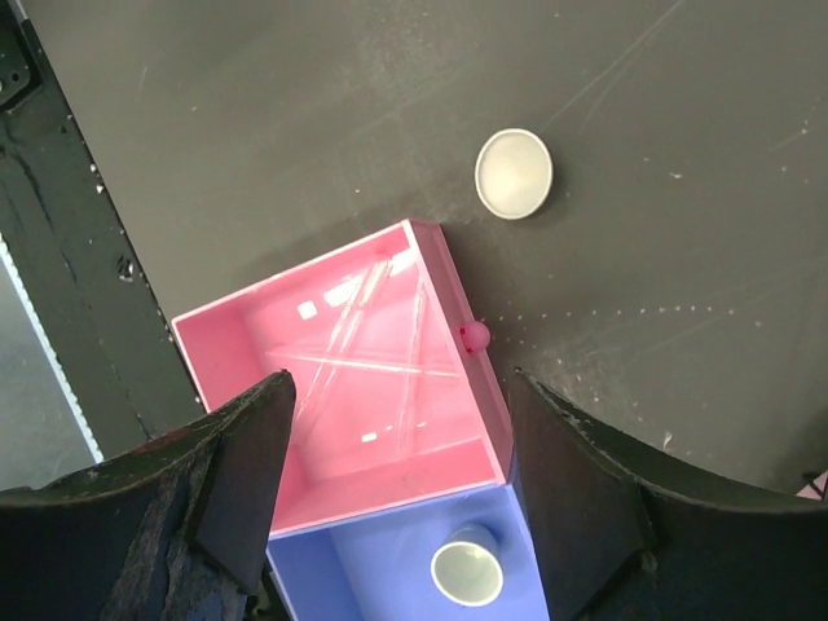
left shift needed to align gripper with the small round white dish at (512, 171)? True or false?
False
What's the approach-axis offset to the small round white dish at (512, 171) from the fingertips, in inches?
7.2 inches
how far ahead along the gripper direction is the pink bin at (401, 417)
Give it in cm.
9.4 centimetres
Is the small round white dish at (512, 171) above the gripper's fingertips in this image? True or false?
True
